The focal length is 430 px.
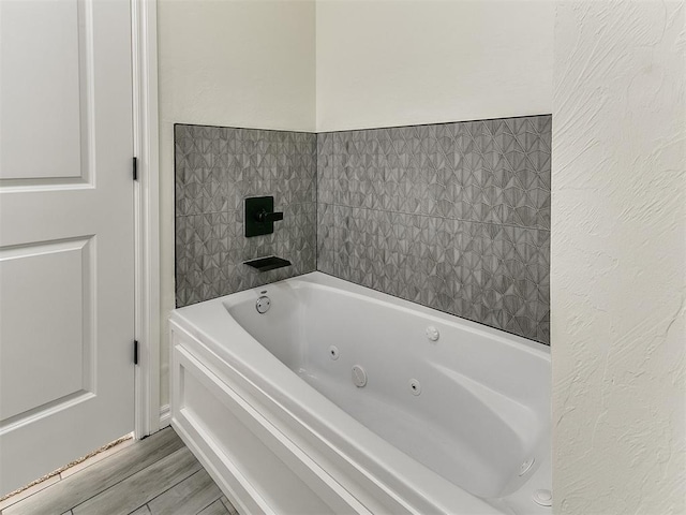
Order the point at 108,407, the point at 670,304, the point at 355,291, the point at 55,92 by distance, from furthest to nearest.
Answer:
the point at 355,291 > the point at 108,407 > the point at 55,92 > the point at 670,304

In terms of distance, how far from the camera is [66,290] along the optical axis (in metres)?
1.59

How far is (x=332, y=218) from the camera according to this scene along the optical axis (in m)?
2.35

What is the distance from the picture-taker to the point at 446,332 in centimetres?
172

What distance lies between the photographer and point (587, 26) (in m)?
0.43

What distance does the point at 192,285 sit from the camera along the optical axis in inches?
77.0

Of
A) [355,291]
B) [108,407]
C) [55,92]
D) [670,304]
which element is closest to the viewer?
[670,304]

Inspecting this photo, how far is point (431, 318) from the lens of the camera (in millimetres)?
1786

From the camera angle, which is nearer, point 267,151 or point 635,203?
point 635,203

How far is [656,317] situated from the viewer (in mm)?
397

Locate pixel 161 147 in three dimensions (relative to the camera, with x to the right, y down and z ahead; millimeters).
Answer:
(-755, -457, 1789)

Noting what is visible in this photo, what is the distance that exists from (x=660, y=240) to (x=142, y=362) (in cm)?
190

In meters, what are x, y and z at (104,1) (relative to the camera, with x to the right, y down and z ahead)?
(-0.87, -0.93, 1.56)

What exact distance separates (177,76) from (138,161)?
40 cm

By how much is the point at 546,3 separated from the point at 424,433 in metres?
1.59

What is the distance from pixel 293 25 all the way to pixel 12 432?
84.0 inches

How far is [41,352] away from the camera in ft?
5.08

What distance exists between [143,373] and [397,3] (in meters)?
1.95

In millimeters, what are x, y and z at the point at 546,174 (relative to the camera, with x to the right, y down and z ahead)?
(706, -289, 1497)

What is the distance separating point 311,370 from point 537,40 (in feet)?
5.65

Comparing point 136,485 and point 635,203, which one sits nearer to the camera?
point 635,203

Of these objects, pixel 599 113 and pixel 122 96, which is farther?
pixel 122 96

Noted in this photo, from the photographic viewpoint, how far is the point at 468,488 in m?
1.42
